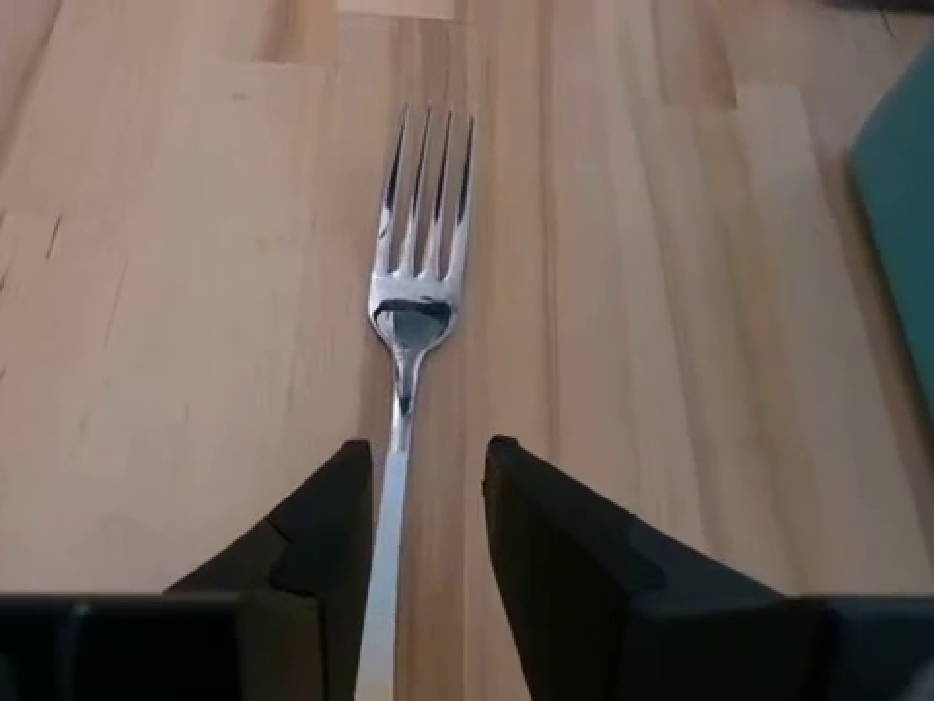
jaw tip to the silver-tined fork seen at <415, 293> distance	3.0 in
